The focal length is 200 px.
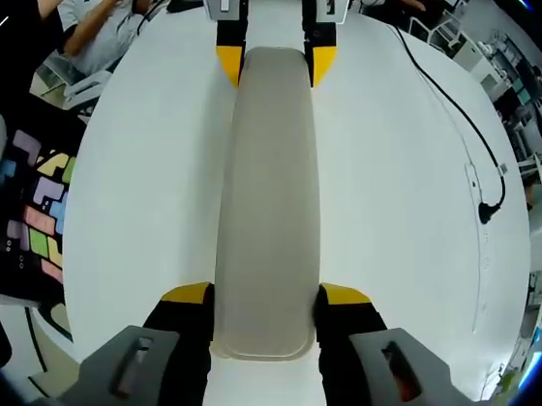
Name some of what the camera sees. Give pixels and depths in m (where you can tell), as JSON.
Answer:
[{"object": "cable", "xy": [486, 214]}, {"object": "cutlery case", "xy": [267, 185], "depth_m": 0.106}]

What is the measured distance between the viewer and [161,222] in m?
0.160

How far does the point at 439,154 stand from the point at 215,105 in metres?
0.308

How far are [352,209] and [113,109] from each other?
0.304 m

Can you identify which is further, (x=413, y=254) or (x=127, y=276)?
(x=413, y=254)

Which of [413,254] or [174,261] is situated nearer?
[174,261]

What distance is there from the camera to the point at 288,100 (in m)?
0.124

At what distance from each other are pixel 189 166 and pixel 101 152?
12.2 centimetres

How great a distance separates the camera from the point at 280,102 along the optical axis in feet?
0.402

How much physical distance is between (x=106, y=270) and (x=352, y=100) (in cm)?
33.2

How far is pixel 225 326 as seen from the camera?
8.5 cm

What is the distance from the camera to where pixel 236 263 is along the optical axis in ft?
0.310

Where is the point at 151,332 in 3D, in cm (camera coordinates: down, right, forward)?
(4.9, -4.4, 5.5)

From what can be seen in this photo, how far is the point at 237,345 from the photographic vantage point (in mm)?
82

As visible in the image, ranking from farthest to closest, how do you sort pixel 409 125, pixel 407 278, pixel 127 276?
pixel 409 125
pixel 407 278
pixel 127 276

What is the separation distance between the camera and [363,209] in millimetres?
182

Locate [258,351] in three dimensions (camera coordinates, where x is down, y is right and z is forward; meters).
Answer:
(0.074, -0.005, 0.082)

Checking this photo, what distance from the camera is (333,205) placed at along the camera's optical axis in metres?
0.180
